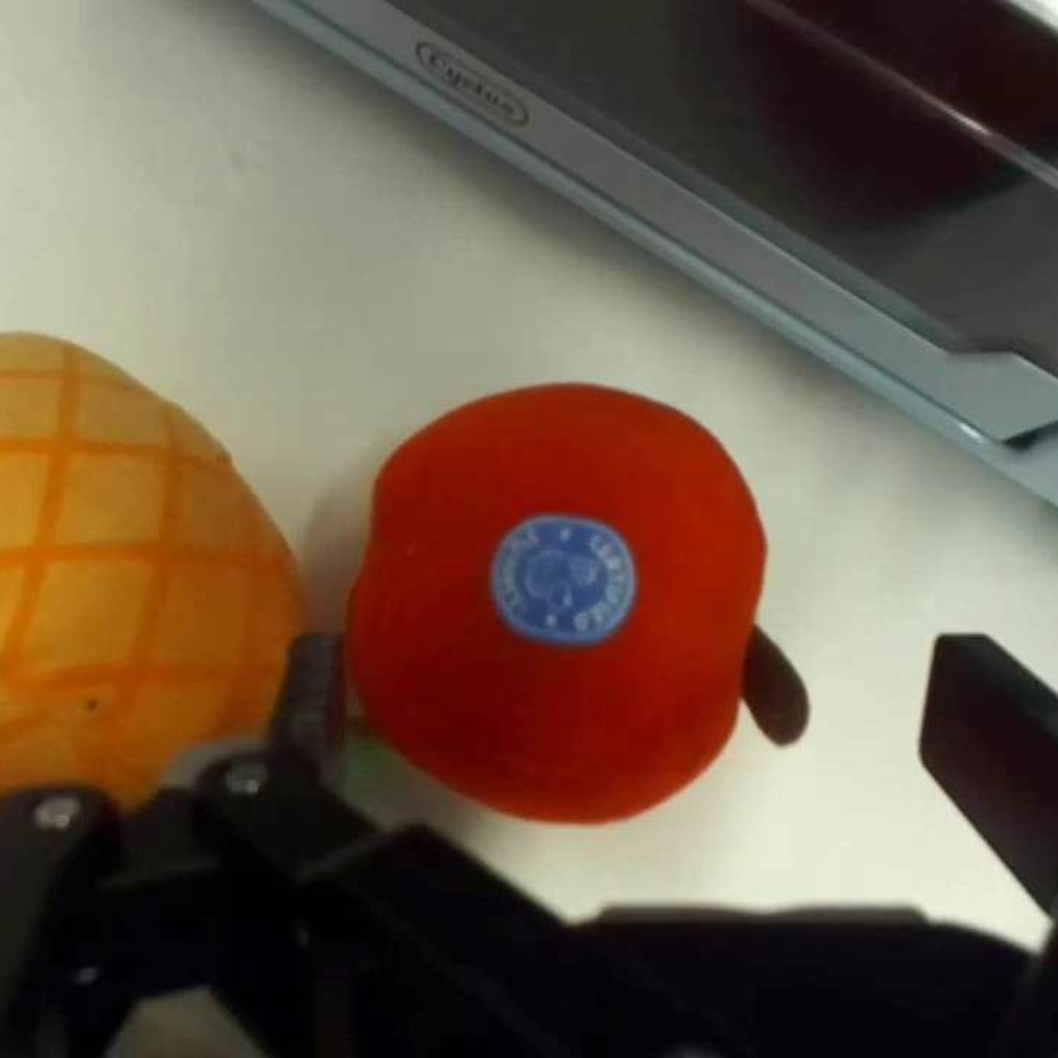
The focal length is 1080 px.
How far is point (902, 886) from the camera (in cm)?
23.6
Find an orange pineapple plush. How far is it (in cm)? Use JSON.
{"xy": [28, 582], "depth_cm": 16.5}
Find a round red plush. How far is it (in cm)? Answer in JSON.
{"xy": [565, 729], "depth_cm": 17.3}
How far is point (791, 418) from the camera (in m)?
0.250
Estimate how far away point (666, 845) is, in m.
0.236
